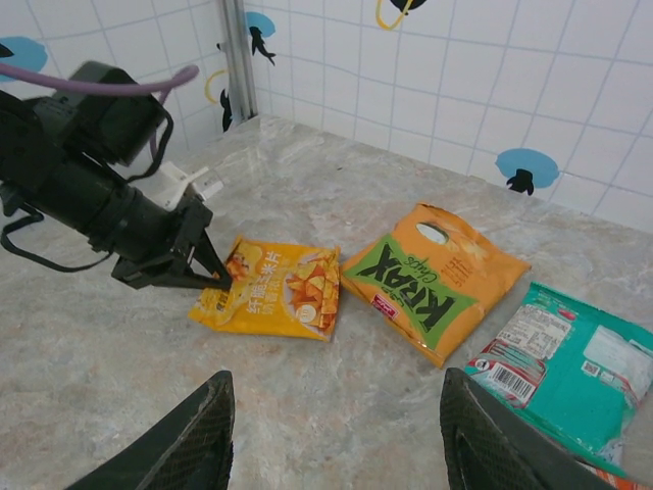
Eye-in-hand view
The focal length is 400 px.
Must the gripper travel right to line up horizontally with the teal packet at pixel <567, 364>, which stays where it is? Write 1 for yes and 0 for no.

1

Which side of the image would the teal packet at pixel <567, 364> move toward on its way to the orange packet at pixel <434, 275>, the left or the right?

left

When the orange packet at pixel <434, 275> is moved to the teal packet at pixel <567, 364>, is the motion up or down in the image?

down

